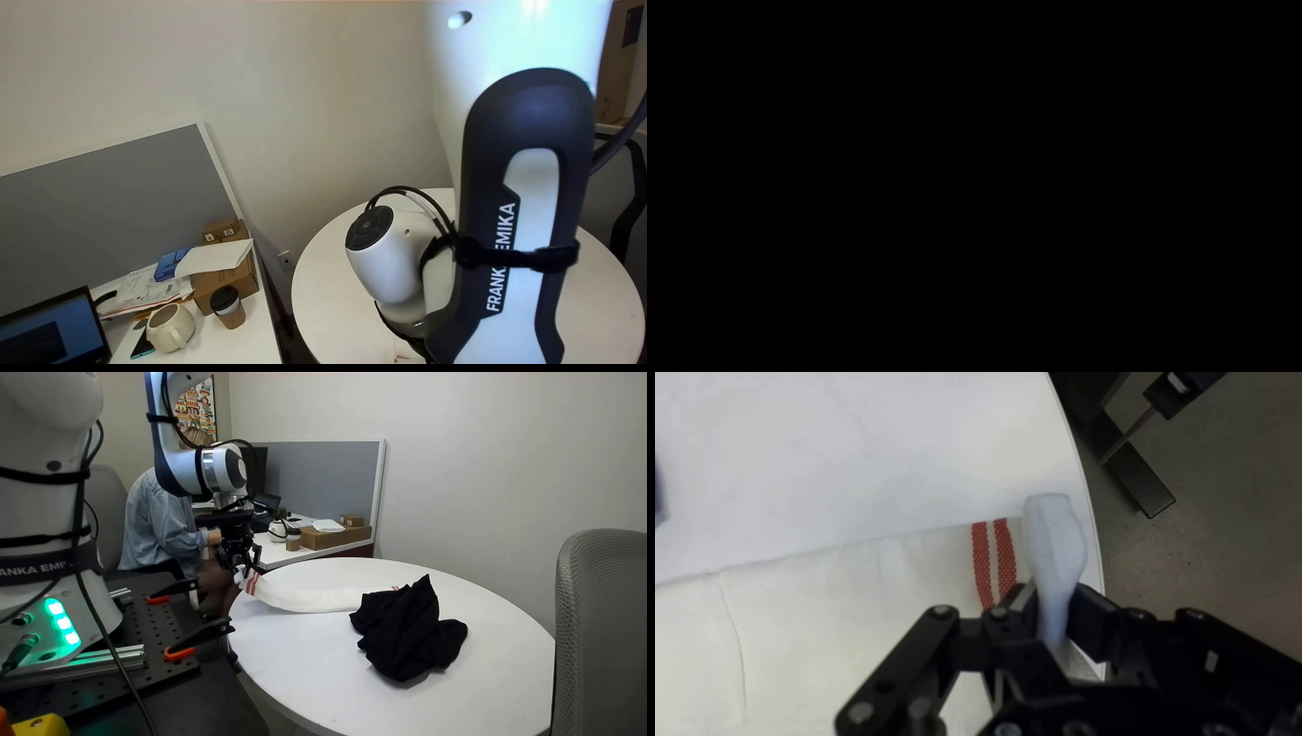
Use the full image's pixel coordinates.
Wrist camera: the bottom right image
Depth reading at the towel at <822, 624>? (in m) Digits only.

0.288

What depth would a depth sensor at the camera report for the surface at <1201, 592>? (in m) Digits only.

1.003

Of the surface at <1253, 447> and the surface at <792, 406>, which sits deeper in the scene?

surface at <1253, 447>

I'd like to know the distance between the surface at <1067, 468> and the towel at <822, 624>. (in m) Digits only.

0.216

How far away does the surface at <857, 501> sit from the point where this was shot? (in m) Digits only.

0.275

